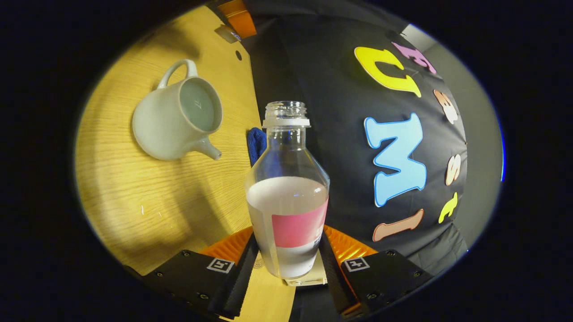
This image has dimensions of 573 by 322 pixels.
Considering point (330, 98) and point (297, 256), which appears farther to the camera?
point (330, 98)

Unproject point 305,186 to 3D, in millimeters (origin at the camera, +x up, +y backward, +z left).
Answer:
(-14, -79, -10)

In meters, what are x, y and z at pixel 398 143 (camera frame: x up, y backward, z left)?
(0.091, -0.404, -0.406)

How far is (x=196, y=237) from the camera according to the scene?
0.425 feet

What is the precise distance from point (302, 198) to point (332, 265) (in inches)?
2.40

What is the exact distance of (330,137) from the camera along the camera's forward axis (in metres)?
0.434

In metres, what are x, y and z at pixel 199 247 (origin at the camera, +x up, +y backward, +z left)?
(-0.121, -0.125, 0.113)

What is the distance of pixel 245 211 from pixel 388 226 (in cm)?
60.9

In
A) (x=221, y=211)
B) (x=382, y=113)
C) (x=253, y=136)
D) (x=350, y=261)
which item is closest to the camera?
(x=350, y=261)

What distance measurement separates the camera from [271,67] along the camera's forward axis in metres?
0.431

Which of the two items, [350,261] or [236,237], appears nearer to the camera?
[350,261]

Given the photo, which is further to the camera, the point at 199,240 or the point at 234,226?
the point at 234,226

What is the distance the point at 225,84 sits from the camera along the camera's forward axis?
0.954ft

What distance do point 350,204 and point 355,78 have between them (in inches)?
20.68

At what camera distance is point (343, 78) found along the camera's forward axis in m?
0.391

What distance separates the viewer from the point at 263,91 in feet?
1.478

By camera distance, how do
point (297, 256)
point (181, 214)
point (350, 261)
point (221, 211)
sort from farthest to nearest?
point (221, 211), point (181, 214), point (297, 256), point (350, 261)

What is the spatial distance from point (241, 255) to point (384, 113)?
56.9cm

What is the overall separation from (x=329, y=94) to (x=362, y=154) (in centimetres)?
25.6

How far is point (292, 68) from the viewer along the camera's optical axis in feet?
1.363

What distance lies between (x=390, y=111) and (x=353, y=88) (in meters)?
0.166

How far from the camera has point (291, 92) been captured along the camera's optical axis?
1.412 ft

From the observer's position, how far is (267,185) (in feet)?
0.260
